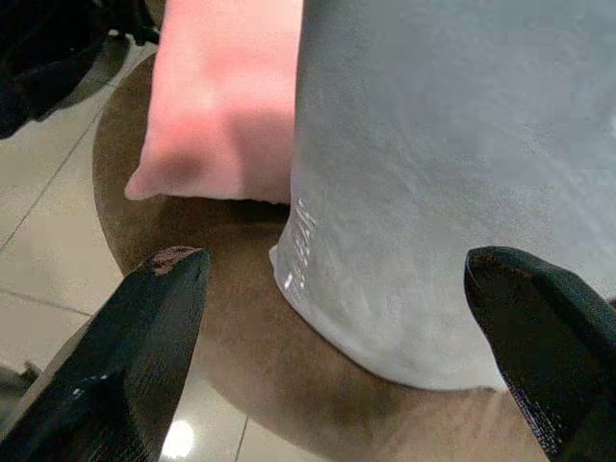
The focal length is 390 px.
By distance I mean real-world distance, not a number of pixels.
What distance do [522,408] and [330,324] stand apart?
21.0cm

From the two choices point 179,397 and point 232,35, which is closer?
point 179,397

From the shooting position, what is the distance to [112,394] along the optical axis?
5.7cm

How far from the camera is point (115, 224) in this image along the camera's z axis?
433 millimetres

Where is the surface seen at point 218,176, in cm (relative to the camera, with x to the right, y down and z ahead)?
(-7.5, -4.6, 33.1)

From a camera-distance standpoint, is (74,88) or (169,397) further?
(74,88)

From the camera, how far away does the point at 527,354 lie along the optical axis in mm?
78

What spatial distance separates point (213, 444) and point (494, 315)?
0.701 metres

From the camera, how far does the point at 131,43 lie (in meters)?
1.020

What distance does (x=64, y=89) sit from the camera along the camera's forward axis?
912 millimetres

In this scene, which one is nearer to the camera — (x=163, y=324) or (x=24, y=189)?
(x=163, y=324)

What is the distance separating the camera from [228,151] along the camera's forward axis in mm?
325

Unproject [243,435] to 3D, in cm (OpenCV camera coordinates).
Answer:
(-11.0, 35.6, 67.5)

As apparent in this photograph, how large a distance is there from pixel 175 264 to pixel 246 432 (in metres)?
0.693

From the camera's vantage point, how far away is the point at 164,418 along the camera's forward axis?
7.4cm

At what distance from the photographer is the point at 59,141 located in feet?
2.869

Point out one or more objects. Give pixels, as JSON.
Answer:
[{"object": "grey pillow", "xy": [453, 173]}]

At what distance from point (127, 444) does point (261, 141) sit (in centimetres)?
28.5
